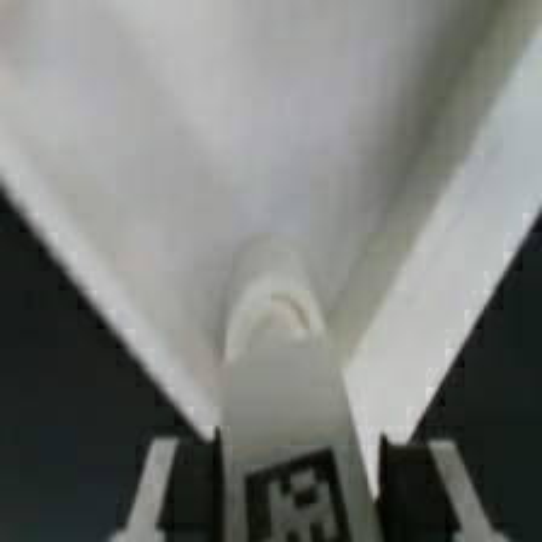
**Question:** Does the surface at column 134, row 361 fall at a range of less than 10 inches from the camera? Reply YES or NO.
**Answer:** YES

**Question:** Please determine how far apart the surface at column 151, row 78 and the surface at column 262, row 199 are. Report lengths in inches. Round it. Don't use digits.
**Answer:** two inches

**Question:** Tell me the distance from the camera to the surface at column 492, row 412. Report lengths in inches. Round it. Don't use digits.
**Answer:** seven inches

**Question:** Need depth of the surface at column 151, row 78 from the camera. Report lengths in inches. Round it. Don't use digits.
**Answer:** five inches

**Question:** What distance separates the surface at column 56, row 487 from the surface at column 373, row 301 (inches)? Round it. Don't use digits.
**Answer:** five inches

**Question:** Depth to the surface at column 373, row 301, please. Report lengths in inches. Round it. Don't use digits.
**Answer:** five inches

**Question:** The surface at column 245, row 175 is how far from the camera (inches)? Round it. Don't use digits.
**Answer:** six inches

